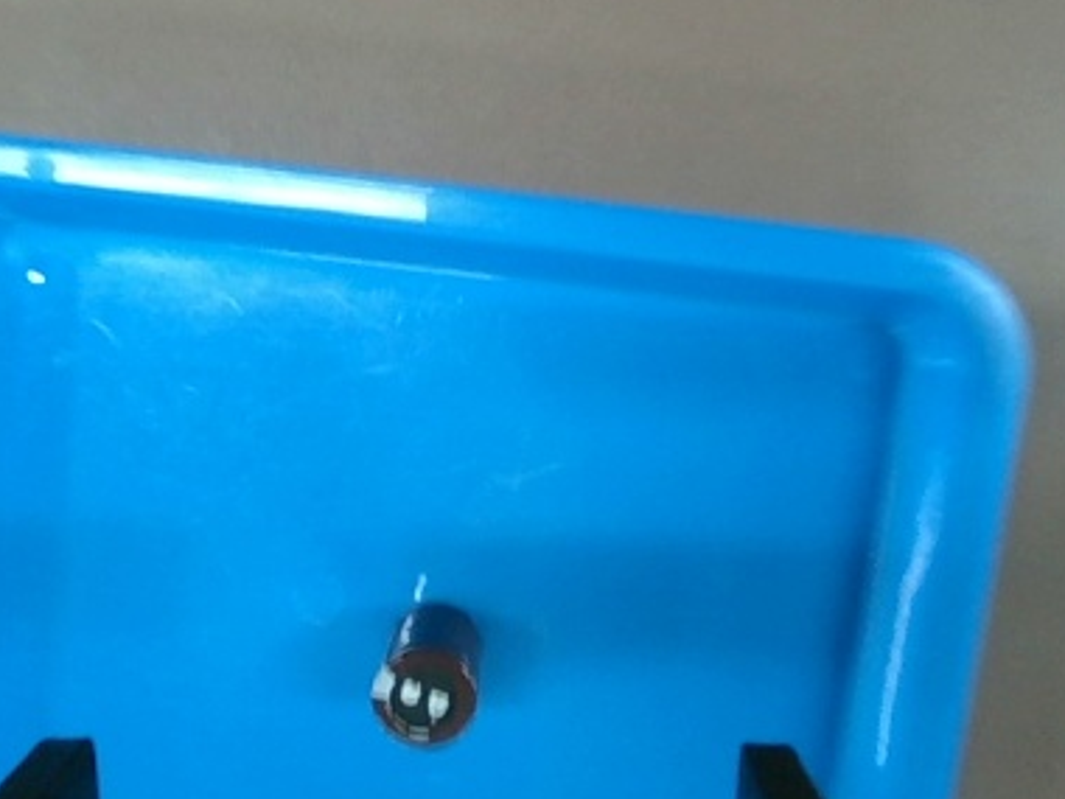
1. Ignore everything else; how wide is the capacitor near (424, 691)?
About 2.8 cm.
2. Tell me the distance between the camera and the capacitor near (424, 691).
About 30.5 cm.
